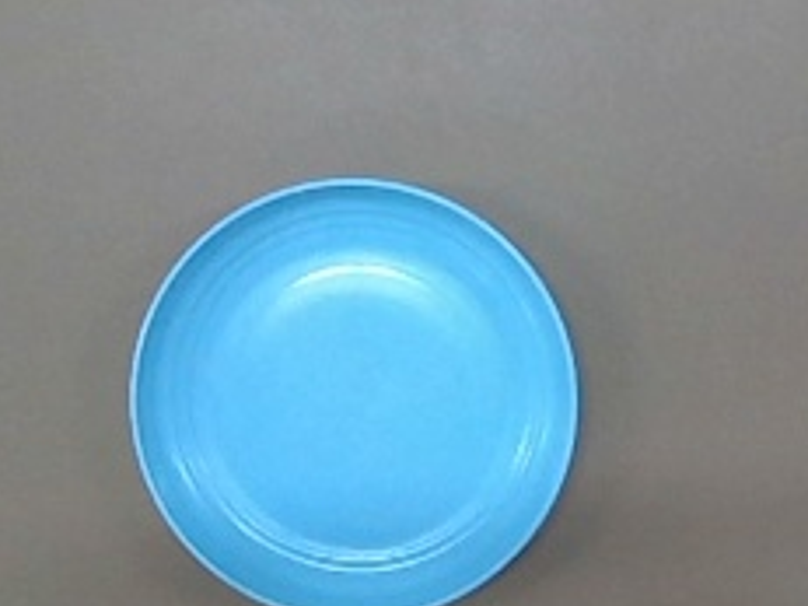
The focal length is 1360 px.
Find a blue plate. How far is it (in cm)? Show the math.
Location: (355, 373)
Opposite edges: (131, 401), (575, 401)
Apparent size = 575 - 131 = 444 px
Real size ≈ 19.7 cm
Depth = focal length · real size / apparent size = 1360 · 19.7 / 444 = 60.3 cm
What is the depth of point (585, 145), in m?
0.615
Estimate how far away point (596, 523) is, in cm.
62.7
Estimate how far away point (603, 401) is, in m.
0.623
